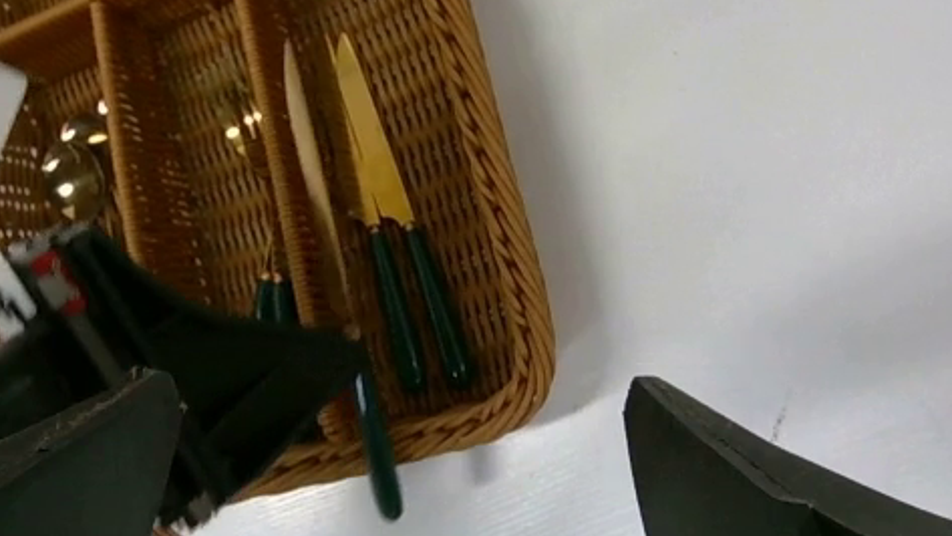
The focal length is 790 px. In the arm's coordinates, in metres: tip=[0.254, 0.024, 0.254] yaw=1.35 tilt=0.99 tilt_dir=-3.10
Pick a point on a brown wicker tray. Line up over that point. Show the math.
Brown wicker tray: pixel (471, 119)
Where the gripper would land: (605, 368)
Gap right in the picture ≈ -0.044 m
Gap up in the picture ≈ 0.107 m
Picture right, in the arm's axes = (cos(yaw), sin(yaw)) = (cos(1.35), sin(1.35)) = (0.219, 0.976)
Picture up, in the arm's axes = (-sin(yaw), cos(yaw)) = (-0.976, 0.219)
Move = gap right × picture right + gap up × picture up = -0.044 × (0.219, 0.976) + 0.107 × (-0.976, 0.219) = (-0.114, -0.020) m
New position = tip + move = (0.254, 0.024) + (-0.114, -0.020) = (0.140, 0.004) m
Distance to move = √((-0.114)² + (-0.020)²) = 0.116 m
Lined up before the move (within 0.02 m)? 0.116 ≥ 0.02, so no
